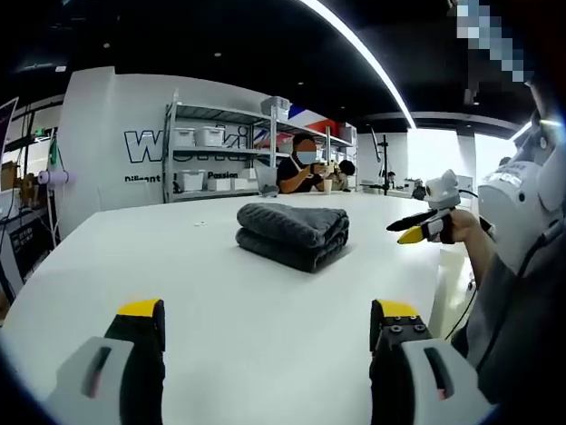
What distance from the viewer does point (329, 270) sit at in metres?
0.289

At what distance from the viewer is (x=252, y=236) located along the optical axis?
1.160 feet

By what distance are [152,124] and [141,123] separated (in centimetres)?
19.0

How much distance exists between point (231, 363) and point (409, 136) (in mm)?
6832

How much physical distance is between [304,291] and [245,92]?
12.090 ft

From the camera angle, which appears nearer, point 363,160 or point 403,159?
point 403,159

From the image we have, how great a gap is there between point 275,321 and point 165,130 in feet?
9.461

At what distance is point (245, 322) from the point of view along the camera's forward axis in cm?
16.8

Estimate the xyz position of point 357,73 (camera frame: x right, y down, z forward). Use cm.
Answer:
(140.4, -254.2, 262.2)

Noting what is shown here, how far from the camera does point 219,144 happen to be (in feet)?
7.049

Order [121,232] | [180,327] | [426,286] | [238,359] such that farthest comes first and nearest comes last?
[121,232] → [426,286] → [180,327] → [238,359]

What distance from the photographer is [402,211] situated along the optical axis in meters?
0.864

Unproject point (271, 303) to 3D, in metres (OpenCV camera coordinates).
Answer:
(-0.012, 0.105, 0.204)

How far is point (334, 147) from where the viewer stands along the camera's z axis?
15.649 feet

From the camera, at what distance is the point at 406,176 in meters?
5.084

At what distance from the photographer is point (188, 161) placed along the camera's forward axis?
2516 millimetres

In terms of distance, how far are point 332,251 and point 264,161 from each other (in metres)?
3.287

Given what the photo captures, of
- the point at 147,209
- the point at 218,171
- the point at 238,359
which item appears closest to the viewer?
the point at 238,359

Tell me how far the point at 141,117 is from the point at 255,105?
81.94 inches

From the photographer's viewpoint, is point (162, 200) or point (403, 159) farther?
point (403, 159)

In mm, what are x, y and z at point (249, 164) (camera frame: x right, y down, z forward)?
(-586, -850, 3309)

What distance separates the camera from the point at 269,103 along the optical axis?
286.2 cm

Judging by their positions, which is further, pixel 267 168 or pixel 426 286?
pixel 267 168
